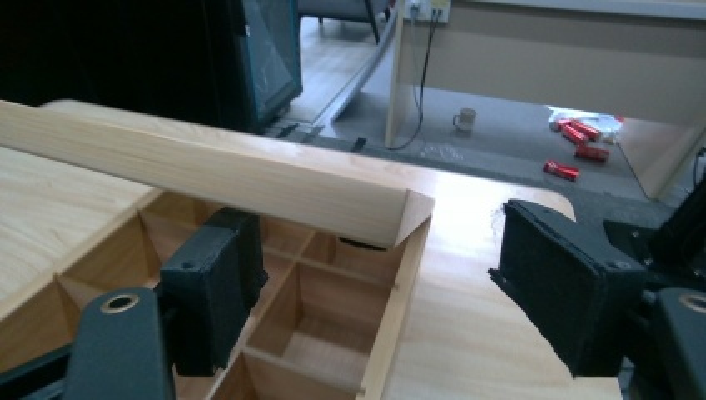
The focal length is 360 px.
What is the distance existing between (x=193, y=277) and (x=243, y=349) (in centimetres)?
14.8

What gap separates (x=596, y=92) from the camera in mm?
1356

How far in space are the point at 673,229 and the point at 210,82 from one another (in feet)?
5.49

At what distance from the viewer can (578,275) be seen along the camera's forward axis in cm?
7.0

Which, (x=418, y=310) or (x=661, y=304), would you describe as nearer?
(x=661, y=304)

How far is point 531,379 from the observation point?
0.26 m

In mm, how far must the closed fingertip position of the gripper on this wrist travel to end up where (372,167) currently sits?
357

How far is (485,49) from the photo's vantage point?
1385 millimetres

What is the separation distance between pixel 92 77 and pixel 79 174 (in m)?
1.10

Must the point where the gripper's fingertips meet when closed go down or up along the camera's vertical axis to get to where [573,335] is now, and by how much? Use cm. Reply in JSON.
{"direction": "down", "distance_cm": 2.1}

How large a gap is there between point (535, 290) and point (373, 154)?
1651 mm

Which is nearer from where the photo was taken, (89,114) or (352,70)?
(89,114)

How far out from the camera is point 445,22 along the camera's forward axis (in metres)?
1.37

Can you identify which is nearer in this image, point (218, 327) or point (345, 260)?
point (218, 327)

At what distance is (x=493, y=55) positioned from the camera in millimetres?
1389

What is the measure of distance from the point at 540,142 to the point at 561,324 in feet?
6.65

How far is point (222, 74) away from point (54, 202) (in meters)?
1.12

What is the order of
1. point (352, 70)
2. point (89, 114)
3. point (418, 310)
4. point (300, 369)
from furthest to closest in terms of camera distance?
point (352, 70)
point (89, 114)
point (418, 310)
point (300, 369)

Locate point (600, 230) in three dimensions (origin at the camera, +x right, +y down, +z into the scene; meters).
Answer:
(0.927, 0.117, 1.345)

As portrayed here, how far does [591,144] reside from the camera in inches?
73.15

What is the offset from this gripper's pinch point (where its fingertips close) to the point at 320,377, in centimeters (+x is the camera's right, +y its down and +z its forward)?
(-2.5, 8.5, 7.3)

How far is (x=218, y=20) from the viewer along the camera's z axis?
50.31 inches

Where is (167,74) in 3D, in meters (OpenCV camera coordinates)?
(-0.688, -0.466, 1.338)

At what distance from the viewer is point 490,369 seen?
264 millimetres

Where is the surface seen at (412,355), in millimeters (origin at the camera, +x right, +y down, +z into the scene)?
(45, 117, 271)

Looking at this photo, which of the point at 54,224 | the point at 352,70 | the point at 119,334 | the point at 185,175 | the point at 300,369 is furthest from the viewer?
the point at 352,70

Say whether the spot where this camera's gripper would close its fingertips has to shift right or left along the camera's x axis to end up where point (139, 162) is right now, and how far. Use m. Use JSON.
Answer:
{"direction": "left", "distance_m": 0.063}
